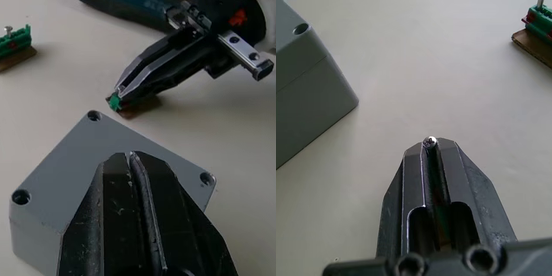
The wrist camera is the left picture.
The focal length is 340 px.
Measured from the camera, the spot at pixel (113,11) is 355 millimeters away.
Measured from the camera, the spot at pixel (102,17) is 357 millimeters away.
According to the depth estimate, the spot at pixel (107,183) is 72 millimeters from the camera.
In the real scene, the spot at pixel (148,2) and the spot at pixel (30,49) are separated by 129 millimeters, point to point.
